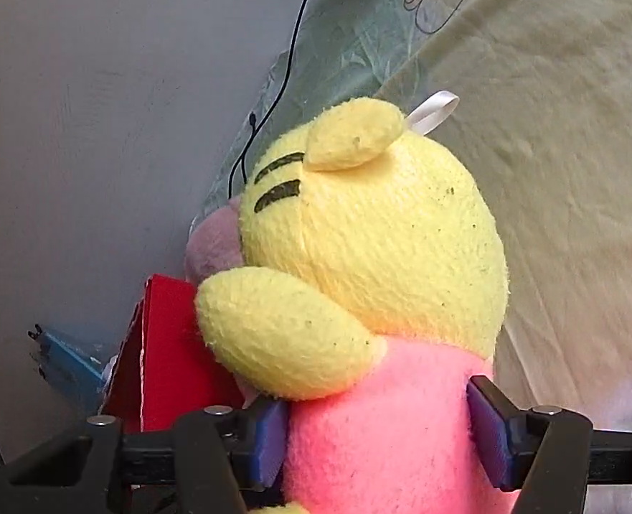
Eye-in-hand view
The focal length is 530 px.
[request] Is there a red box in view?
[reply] Yes.
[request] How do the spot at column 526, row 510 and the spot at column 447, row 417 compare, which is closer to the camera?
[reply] The spot at column 526, row 510.
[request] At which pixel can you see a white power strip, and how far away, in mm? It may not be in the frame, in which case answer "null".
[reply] null
